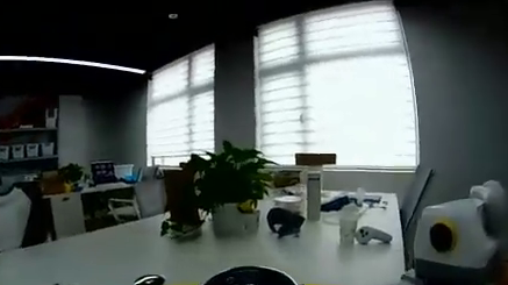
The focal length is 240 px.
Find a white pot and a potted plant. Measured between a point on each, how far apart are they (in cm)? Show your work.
White pot: at (230, 222), depth: about 94.0 cm
Potted plant: at (230, 178), depth: about 93.5 cm
Gap in the image plane: about 17.2 cm
Depth gap = 94.0 - 93.5 = 0.5 cm
Total distance = sqrt(gap in the image plane^2 + depth gap^2) = sqrt(17.2^2 + 0.5^2) = 17.2 cm
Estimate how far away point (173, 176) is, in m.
1.100
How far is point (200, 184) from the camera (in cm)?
95.8
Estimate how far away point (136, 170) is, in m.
3.716
